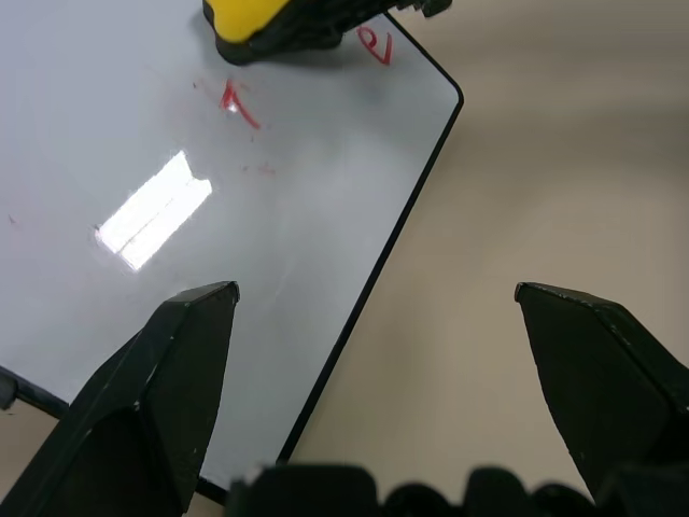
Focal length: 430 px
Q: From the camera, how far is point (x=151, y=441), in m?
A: 0.060
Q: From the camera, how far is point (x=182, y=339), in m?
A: 0.069
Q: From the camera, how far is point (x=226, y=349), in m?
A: 0.095
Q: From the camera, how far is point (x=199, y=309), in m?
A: 0.077
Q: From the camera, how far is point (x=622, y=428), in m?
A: 0.067
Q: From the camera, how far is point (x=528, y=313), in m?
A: 0.099
